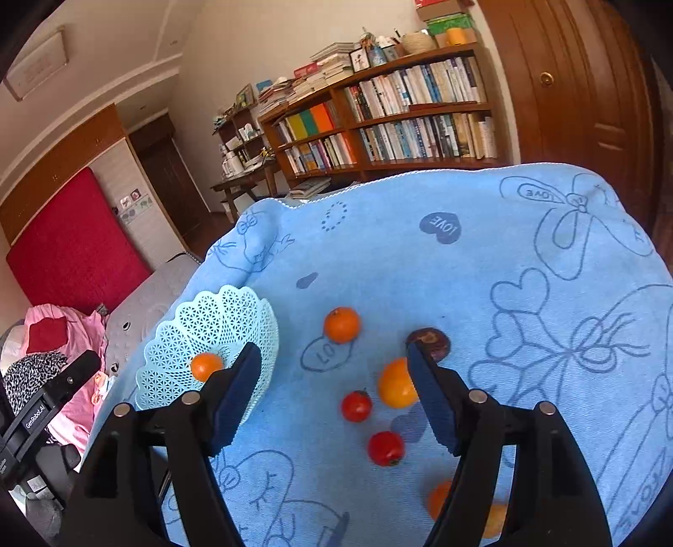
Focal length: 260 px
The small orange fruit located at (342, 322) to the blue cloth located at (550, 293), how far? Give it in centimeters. It's about 23.1 cm.
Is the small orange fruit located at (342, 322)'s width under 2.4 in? yep
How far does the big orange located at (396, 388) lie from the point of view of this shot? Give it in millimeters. Approximately 188 mm.
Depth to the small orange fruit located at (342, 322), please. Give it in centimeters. Somewhere near 26.4 cm.
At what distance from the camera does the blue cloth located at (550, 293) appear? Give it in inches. Roughly 8.0 in.
